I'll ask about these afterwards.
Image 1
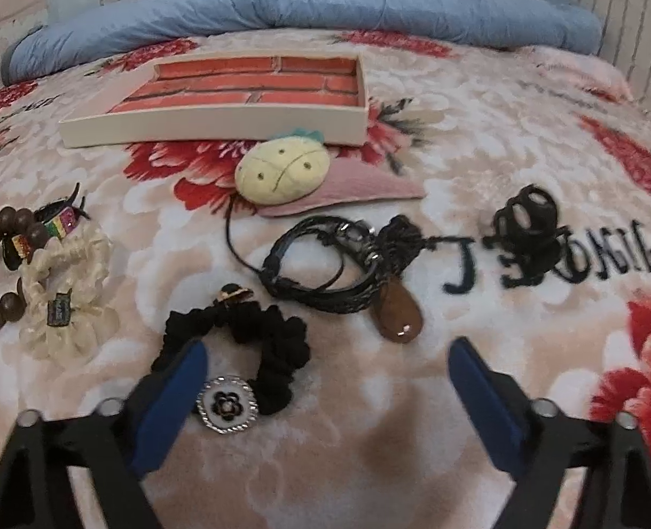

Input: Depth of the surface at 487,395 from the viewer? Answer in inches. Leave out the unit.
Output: 3.1
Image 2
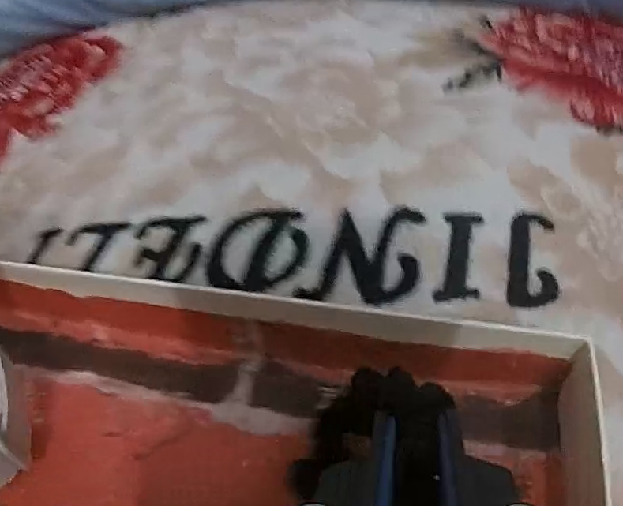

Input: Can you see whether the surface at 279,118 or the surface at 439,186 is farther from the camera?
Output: surface at 279,118
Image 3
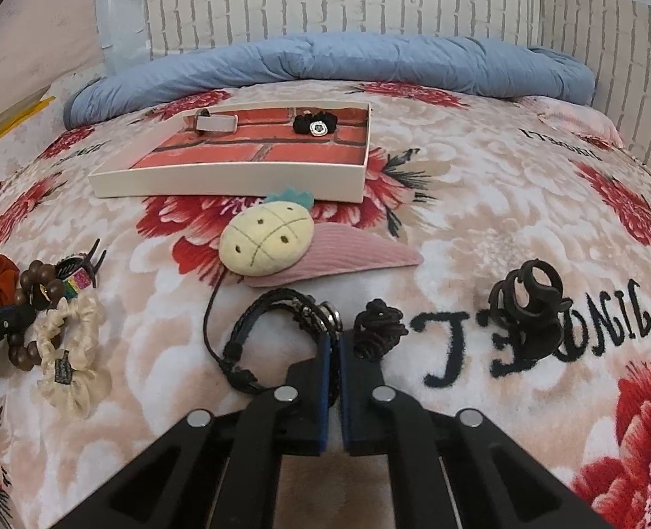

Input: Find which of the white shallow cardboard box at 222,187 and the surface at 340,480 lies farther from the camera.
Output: white shallow cardboard box at 222,187
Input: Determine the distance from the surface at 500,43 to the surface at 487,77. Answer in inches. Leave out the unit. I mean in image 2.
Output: 3.1
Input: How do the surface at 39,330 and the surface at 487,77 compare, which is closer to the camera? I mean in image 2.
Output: surface at 39,330
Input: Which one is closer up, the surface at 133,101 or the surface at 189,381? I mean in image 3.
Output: surface at 189,381
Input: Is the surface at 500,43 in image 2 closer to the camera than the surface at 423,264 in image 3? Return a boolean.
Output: False
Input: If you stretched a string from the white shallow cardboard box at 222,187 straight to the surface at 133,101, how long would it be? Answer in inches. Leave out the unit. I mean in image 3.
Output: 33.1
